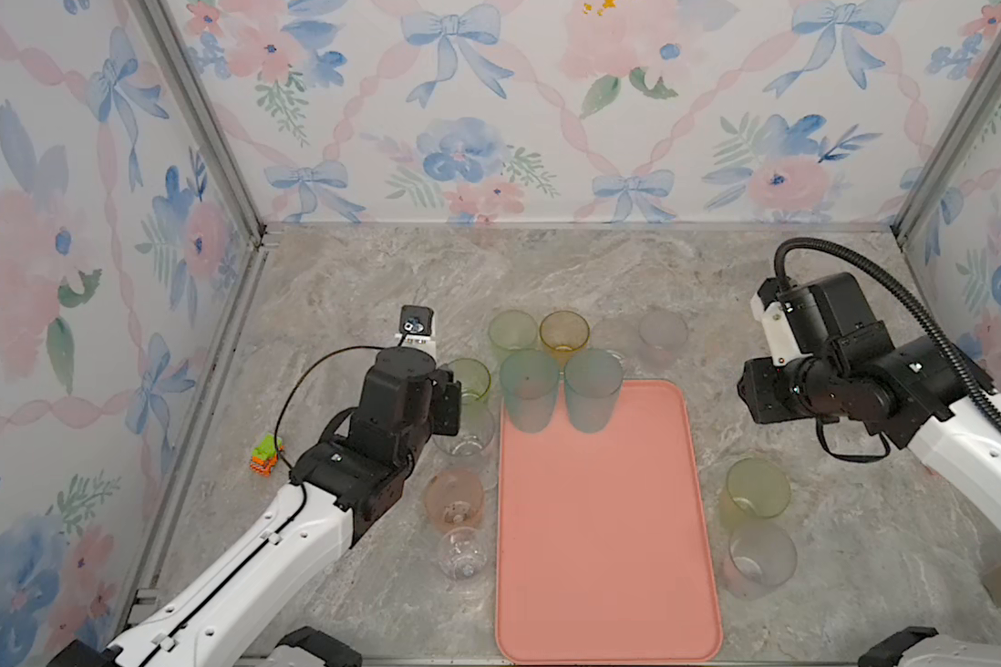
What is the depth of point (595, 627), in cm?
80.5
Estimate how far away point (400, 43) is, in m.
1.009
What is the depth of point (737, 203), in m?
1.256
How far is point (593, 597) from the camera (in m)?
0.829
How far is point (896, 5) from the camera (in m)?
0.972
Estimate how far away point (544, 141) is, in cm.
115.3
